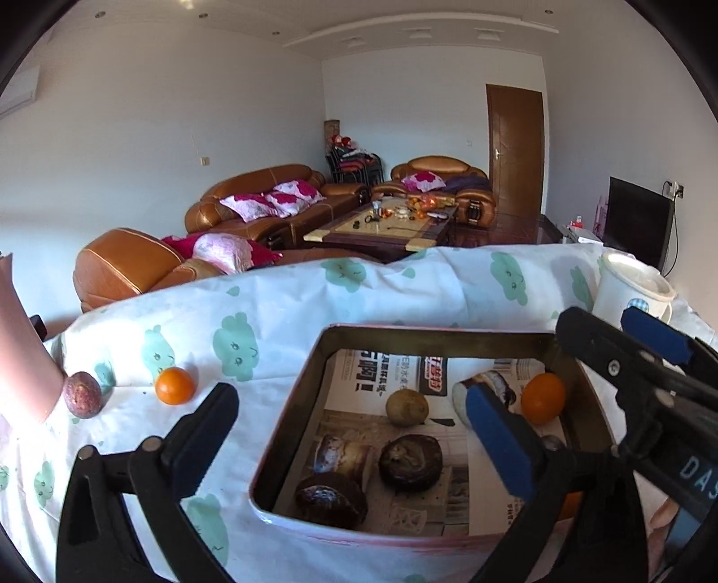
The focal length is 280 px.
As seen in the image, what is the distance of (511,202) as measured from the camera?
350.0 centimetres

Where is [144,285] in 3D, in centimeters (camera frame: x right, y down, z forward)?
(-78.7, -7.9, 83.0)

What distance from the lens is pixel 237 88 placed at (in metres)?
2.201

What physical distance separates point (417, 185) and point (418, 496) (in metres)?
3.514

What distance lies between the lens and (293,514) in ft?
0.403

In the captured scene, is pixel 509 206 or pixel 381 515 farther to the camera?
pixel 509 206

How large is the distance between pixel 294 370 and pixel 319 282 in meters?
0.083

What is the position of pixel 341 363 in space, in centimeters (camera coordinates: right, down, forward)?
(-0.8, 4.7, 22.7)

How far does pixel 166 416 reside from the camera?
190mm

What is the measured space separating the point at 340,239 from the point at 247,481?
1.489m

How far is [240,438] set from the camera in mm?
175

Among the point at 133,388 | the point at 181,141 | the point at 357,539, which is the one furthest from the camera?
the point at 181,141

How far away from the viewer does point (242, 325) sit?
0.780 feet

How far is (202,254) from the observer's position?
45.21 inches

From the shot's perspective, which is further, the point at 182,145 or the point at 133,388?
the point at 182,145

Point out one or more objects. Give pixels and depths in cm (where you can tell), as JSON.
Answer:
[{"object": "metal tray", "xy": [431, 336], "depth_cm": 20.3}, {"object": "purple fruit", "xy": [82, 394]}, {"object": "yellowish fruit", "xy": [405, 406], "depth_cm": 16.8}]

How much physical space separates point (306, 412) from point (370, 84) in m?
4.765

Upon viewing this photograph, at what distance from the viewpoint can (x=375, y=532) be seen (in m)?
0.115
